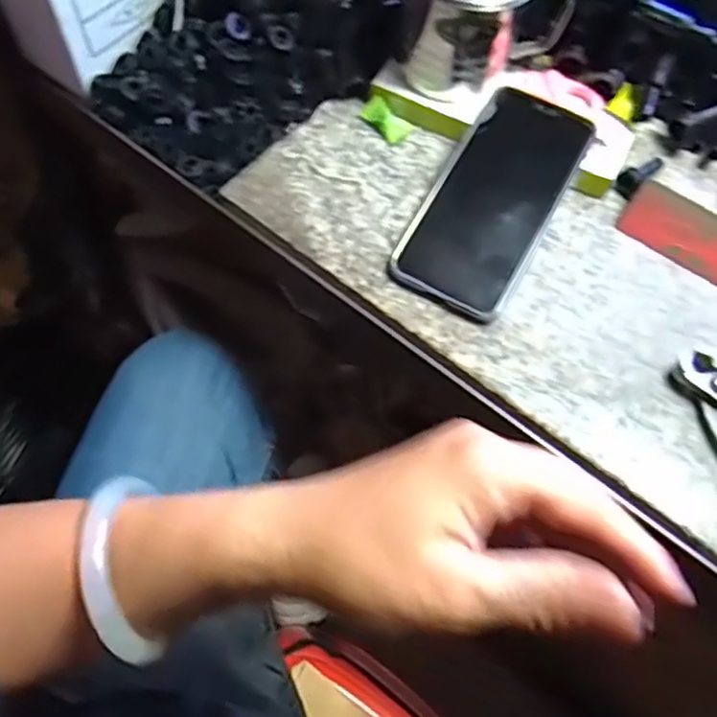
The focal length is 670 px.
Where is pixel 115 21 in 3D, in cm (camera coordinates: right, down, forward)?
(-17.1, -23.7, 47.2)

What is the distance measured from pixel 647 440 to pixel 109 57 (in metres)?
0.44

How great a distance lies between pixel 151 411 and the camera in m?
0.48

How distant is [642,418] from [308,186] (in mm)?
256

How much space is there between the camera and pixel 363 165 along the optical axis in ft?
1.52

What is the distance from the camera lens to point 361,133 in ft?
1.56

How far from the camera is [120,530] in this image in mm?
241

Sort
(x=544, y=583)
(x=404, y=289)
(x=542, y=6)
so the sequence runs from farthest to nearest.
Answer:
(x=542, y=6)
(x=404, y=289)
(x=544, y=583)

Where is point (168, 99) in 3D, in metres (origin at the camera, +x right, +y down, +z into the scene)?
(-0.132, -0.180, 0.465)

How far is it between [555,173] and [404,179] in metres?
0.10

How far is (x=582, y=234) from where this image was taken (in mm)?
441

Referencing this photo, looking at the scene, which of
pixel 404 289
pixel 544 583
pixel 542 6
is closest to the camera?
pixel 544 583

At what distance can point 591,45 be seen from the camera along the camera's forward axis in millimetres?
456

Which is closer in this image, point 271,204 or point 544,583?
point 544,583

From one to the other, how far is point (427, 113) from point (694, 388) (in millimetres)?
253

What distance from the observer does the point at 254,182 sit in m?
0.45

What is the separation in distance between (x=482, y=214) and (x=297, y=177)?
0.13 meters

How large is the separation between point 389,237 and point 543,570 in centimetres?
27.2

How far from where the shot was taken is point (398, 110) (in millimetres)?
470

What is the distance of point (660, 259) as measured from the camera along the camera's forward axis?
43.1cm

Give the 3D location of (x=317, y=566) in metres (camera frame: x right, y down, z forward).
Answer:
(-0.013, 0.066, 0.215)

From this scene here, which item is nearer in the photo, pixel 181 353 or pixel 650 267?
pixel 650 267

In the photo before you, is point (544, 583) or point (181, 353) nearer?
point (544, 583)
